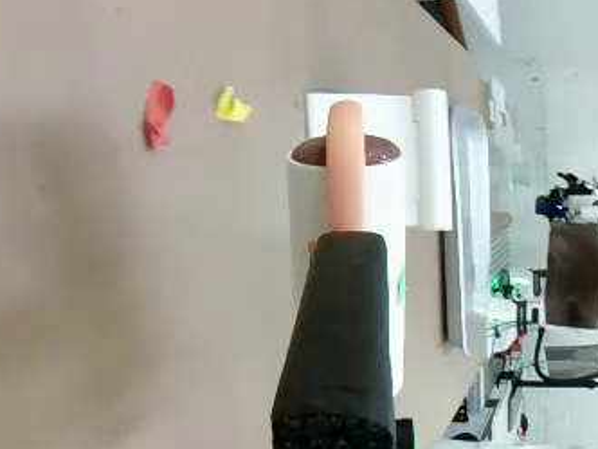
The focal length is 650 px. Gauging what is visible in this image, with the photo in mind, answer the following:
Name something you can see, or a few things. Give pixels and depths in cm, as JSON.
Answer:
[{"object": "lint roller", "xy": [335, 343], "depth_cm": 11.6}]

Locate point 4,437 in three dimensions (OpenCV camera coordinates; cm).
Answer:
(-10.9, 7.7, 21.6)

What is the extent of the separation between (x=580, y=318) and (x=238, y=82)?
776 millimetres

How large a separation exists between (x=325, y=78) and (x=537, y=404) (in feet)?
11.819

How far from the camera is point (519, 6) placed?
12.129 ft

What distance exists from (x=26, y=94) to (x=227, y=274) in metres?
0.170

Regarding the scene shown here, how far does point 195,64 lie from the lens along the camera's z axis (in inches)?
13.56

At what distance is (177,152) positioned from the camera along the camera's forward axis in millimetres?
327

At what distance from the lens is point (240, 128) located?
1.269ft

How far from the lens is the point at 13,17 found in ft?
0.748

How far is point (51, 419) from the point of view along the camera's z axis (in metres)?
0.239

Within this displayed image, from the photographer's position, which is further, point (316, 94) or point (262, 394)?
point (316, 94)

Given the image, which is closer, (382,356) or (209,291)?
(382,356)

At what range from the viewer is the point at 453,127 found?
0.962 meters

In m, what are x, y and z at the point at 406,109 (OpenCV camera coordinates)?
(0.082, -0.089, 0.494)

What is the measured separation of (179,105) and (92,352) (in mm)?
135

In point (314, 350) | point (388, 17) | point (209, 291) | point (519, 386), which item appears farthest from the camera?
point (519, 386)

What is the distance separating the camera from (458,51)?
1.054m
